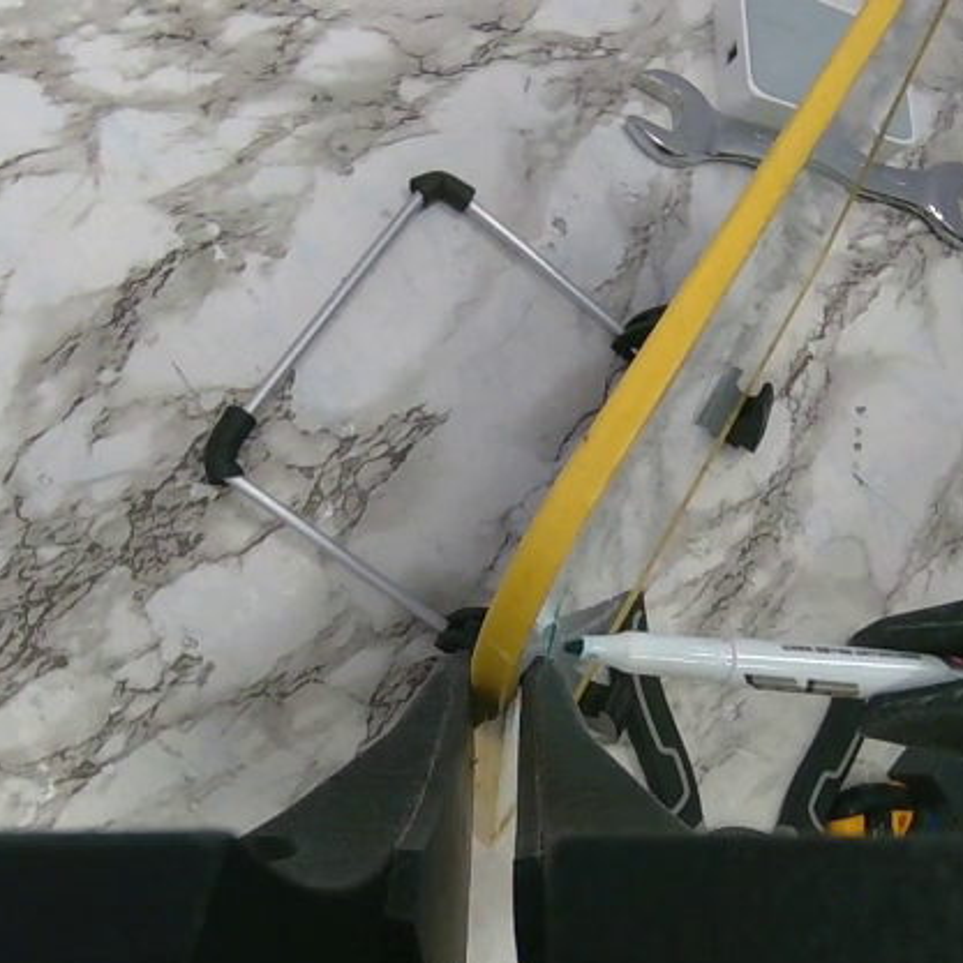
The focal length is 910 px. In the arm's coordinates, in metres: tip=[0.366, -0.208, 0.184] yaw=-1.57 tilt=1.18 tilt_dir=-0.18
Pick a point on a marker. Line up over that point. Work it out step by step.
Marker: pixel (779, 668)
Spot straight below the gripper: (321, 747)
Error right in the picture ≈ 0.058 m
Error up in the picture ≈ 0.005 m
Picture right, in the arm's axes = (cos(yaw), sin(yaw)) = (cos(-1.57), sin(-1.57)) = (0.001, -1.000)
Picture up, in the arm's axes = (-sin(yaw), cos(yaw)) = (1.000, 0.001)
Move = error right × picture right + error up × picture up = 0.058 × (0.001, -1.000) + 0.005 × (1.000, 0.001) = (0.005, -0.058) m
New position = tip + move = (0.366, -0.208) + (0.005, -0.058) = (0.371, -0.266) m
Length of the move = √(0.005² + (-0.058)²) = 0.058 m
Lined up before the move (within 0.02 m)? 0.058 ≥ 0.02, so no
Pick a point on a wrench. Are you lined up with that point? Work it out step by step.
Wrench: pixel (934, 195)
Spot straight below the gripper: (321, 747)
Error right in the picture ≈ 0.294 m
Error up in the picture ≈ 0.291 m
Picture right, in the arm's axes = (cos(yaw), sin(yaw)) = (cos(-1.57), sin(-1.57)) = (0.001, -1.000)
Picture up, in the arm's axes = (-sin(yaw), cos(yaw)) = (1.000, 0.001)
Move = error right × picture right + error up × picture up = 0.294 × (0.001, -1.000) + 0.291 × (1.000, 0.001) = (0.291, -0.294) m
New position = tip + move = (0.366, -0.208) + (0.291, -0.294) = (0.657, -0.502) m
Length of the move = √(0.291² + (-0.294)²) = 0.414 m
Lined up (within 0.02 m)? 0.414 ≥ 0.02, so no
